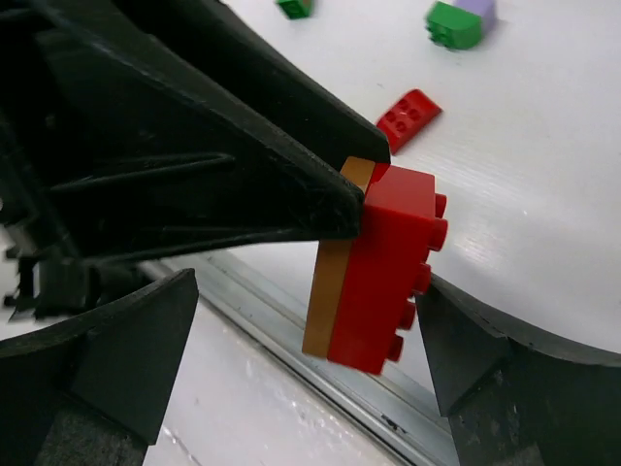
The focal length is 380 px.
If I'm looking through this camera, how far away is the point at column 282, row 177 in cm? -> 9 cm
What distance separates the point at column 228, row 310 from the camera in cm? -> 44 cm
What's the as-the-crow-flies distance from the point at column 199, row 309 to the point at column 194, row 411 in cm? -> 11 cm
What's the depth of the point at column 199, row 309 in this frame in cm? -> 45 cm
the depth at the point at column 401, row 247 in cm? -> 10 cm
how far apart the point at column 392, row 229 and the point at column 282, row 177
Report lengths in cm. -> 3 cm
